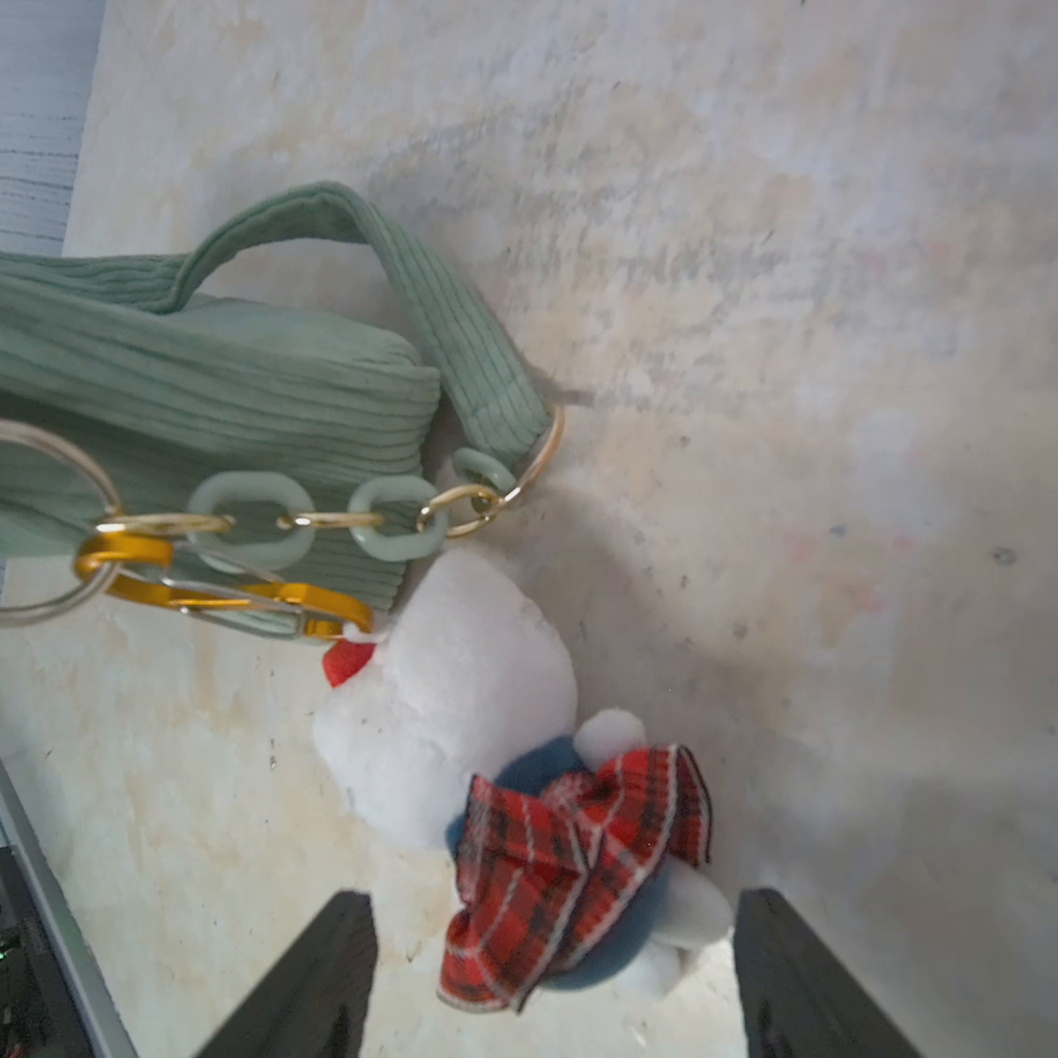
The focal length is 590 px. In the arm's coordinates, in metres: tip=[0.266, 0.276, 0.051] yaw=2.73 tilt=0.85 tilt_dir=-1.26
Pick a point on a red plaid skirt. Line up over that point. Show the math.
Red plaid skirt: at (558, 857)
Spot straight below the gripper: (556, 902)
Offset right in the picture ≈ 0.005 m
Offset up in the picture ≈ 0.009 m
Picture right, in the arm's axes = (cos(yaw), sin(yaw)) = (cos(2.73), sin(2.73)) = (-0.916, 0.400)
Picture up, in the arm's axes = (-sin(yaw), cos(yaw)) = (-0.400, -0.916)
Move = offset right · picture right + offset up · picture up = 0.005 · (-0.916, 0.400) + 0.009 · (-0.400, -0.916) = (-0.008, -0.006) m
Target = tip + move = (0.266, 0.276) + (-0.008, -0.006) = (0.258, 0.270) m
Distance to move = √((-0.008)² + (-0.006)²) = 0.010 m
Lined up already (within 0.02 m)? 0.010 < 0.02, so yes
